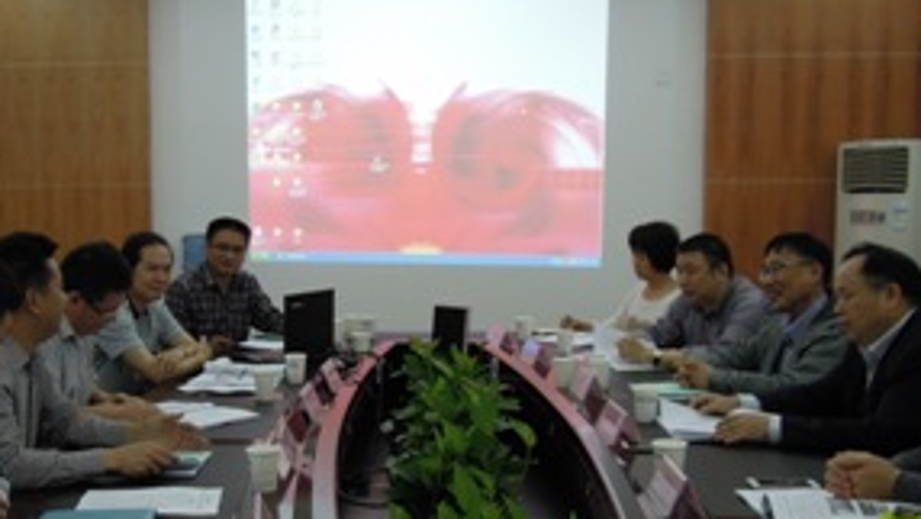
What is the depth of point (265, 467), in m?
2.48
